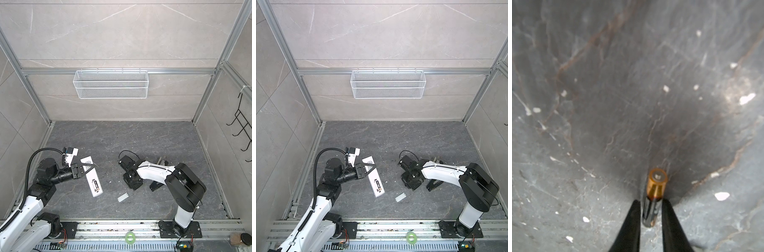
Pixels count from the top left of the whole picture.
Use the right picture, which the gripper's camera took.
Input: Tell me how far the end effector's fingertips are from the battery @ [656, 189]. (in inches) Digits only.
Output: 0.7
